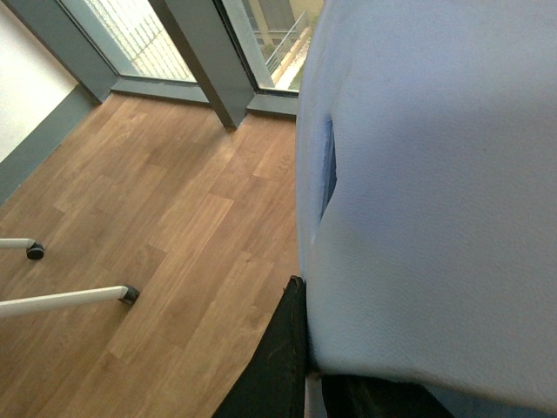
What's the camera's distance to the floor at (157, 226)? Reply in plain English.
Around 40.4 inches.
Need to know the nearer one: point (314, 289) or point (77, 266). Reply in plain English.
Point (314, 289) is closer.
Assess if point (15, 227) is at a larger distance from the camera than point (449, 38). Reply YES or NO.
YES.
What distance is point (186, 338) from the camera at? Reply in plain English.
Around 31.2 inches.
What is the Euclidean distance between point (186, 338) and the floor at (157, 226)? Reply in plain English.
About 14.5 inches, straight-line.
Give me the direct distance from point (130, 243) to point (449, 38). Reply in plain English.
The distance is about 42.3 inches.
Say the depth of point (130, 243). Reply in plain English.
Around 40.4 inches.
